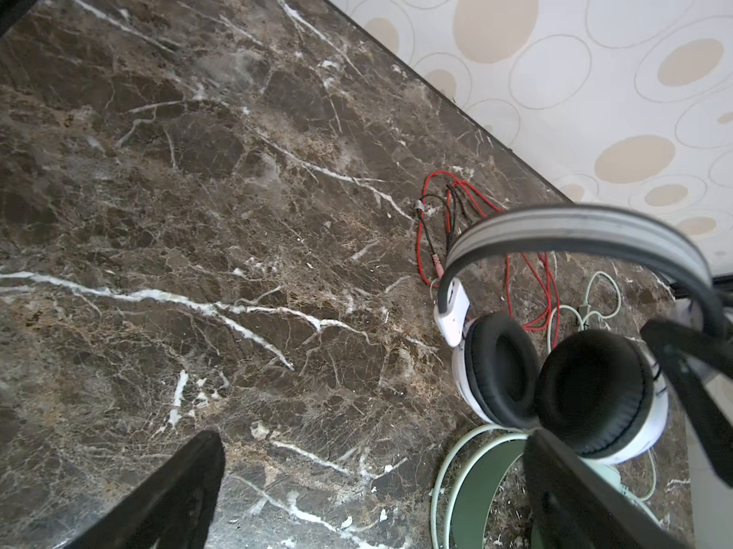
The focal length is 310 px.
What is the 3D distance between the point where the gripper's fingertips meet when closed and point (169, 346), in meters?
0.230

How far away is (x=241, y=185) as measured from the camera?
0.309m

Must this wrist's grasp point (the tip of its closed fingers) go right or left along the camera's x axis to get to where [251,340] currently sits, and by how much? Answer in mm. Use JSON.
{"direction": "left", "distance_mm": 106}

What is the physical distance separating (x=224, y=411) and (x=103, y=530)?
216mm

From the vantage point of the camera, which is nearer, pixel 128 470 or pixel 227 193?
pixel 128 470

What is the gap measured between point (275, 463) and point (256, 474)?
16 mm

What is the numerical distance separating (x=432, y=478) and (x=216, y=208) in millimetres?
349

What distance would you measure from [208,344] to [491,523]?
373mm

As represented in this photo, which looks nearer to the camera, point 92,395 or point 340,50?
point 92,395

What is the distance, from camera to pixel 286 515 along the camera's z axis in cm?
27.0

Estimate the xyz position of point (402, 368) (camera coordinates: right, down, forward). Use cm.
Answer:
(4.1, 9.9, 34.9)

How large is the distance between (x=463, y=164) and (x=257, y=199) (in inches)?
12.10

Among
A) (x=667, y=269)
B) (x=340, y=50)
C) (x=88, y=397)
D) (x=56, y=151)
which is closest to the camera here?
(x=667, y=269)

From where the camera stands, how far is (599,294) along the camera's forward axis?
1.836ft

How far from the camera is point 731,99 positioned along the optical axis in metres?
0.400

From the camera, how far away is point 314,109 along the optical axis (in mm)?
364

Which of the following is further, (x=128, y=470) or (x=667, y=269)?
(x=128, y=470)

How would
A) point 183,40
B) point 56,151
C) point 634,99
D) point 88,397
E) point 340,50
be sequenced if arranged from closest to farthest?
point 88,397 → point 56,151 → point 183,40 → point 340,50 → point 634,99

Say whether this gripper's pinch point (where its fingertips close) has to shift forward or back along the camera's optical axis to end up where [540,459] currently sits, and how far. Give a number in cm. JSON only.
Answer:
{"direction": "back", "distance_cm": 1.9}

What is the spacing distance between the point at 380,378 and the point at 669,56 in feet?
1.709

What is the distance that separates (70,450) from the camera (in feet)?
0.721

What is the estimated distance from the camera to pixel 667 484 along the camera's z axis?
1.752 ft

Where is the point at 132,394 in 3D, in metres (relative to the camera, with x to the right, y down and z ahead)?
(-0.180, 0.087, 0.241)

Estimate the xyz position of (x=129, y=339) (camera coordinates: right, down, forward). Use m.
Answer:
(-0.187, 0.048, 0.246)

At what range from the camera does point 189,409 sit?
254 millimetres

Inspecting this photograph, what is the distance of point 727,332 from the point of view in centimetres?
15.7

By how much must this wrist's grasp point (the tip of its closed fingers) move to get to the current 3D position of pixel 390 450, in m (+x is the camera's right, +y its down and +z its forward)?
(0.025, 0.123, 0.229)
